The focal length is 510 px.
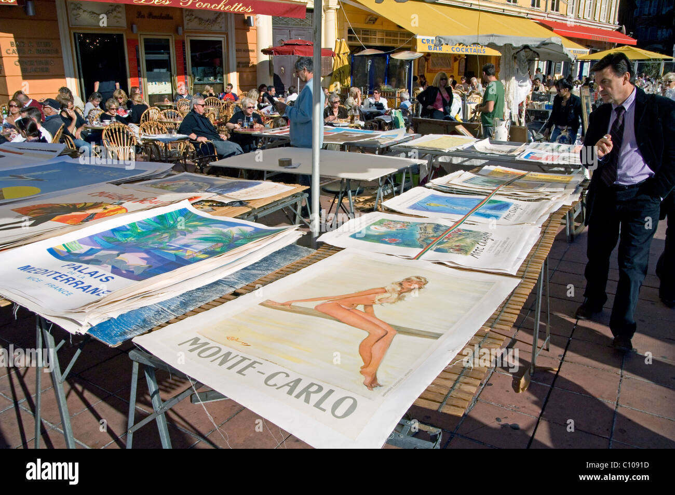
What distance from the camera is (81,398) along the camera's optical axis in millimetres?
2627

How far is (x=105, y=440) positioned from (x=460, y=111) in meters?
9.67

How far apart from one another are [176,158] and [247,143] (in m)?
1.11

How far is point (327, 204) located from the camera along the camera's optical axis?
6250mm

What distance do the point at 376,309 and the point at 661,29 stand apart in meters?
54.7

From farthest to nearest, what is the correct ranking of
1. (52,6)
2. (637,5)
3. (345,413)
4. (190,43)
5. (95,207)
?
(637,5)
(190,43)
(52,6)
(95,207)
(345,413)

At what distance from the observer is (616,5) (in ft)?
119

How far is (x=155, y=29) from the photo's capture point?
12.3 meters

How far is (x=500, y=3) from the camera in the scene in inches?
903

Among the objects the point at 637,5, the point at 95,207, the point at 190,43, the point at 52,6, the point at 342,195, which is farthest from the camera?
the point at 637,5

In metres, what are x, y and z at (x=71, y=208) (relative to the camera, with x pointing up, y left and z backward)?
(0.19, 1.30, -2.50)

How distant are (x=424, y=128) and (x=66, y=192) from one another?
16.7 feet

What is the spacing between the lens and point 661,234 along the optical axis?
5395mm

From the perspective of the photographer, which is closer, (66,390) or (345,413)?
(345,413)

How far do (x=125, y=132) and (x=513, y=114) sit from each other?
6.48m

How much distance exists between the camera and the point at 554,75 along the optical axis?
1062 inches

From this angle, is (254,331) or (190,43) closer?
(254,331)

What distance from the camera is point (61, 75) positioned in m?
10.8

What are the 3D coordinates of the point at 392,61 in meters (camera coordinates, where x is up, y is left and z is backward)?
(6.52, -1.92, -17.88)

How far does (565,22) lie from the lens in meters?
28.2

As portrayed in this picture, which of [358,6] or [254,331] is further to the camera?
[358,6]

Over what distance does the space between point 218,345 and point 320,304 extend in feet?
1.24

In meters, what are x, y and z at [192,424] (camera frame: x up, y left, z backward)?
(-0.85, 0.69, -2.45)
